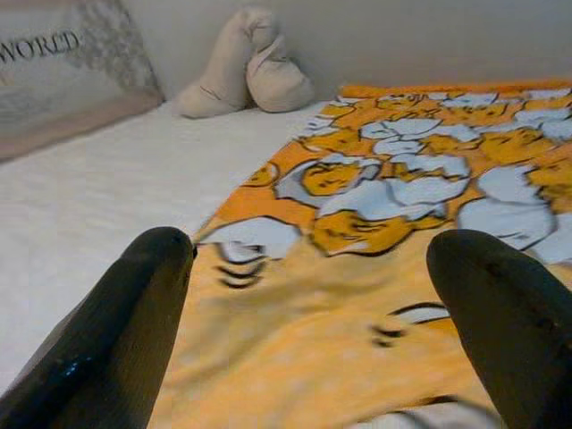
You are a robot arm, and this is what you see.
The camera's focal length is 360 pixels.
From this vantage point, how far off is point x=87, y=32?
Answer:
1.26 m
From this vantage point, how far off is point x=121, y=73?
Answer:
1.37 m
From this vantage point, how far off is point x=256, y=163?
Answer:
0.77 m
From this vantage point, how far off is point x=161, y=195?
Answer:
0.69 m
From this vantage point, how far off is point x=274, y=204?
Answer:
0.57 m
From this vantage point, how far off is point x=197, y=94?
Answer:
1.21 m
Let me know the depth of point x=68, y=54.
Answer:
1.20 m
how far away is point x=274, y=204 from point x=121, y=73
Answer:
1.12 m
